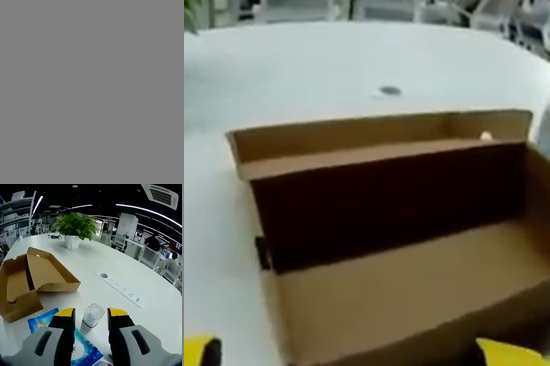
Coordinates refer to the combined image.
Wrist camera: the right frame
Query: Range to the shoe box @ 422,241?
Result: 35 cm.
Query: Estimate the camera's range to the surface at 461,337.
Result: 21 cm.
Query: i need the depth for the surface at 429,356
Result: 21 cm.
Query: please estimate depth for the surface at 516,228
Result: 38 cm.
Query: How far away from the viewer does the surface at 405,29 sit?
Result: 108 cm.
